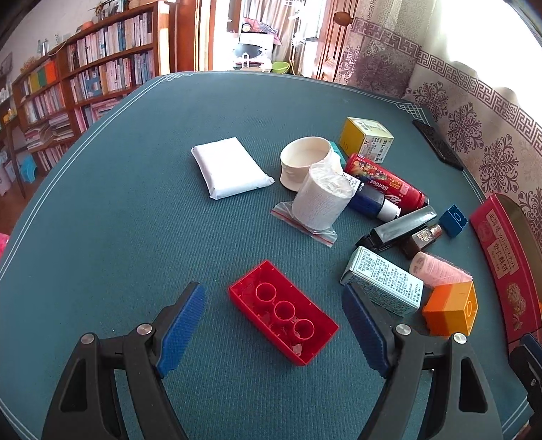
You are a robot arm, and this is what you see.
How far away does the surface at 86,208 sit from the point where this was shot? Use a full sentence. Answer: Looking through the camera, the surface at 86,208 is about 17.0 centimetres away.
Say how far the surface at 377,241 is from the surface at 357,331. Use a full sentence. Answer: The real-world distance between the surface at 377,241 and the surface at 357,331 is approximately 9.0 centimetres.
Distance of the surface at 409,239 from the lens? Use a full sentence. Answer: Relative to the camera, the surface at 409,239 sits at a depth of 16.9 centimetres.
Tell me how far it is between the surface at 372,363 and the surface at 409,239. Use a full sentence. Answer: Measured in 3D, the distance from the surface at 372,363 to the surface at 409,239 is 14.1 centimetres.
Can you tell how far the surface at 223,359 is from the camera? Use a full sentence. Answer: The distance from the camera to the surface at 223,359 comes out to 11.2 centimetres.
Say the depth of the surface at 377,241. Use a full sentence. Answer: The estimated depth of the surface at 377,241 from the camera is 15.5 centimetres.
